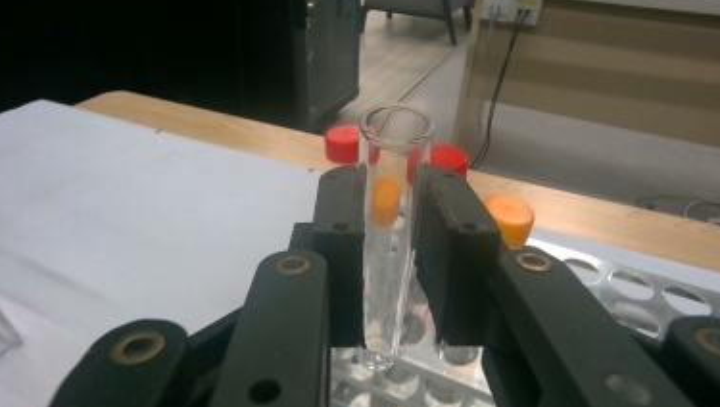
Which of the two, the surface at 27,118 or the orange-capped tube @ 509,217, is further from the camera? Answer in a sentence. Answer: Of the surface at 27,118 and the orange-capped tube @ 509,217, the one farther from the camera is the surface at 27,118.
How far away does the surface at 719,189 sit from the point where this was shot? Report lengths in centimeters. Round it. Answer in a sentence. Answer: Relative to the camera, the surface at 719,189 sits at a depth of 170 cm.
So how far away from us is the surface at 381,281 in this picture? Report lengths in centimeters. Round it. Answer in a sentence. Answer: Looking through the camera, the surface at 381,281 is about 9 cm away.
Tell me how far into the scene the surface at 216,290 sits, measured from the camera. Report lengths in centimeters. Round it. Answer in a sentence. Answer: In camera coordinates, the surface at 216,290 has a depth of 29 cm.
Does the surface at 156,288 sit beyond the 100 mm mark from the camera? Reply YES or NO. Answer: YES
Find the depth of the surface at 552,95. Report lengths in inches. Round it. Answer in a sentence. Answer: The surface at 552,95 is at a depth of 53 in.
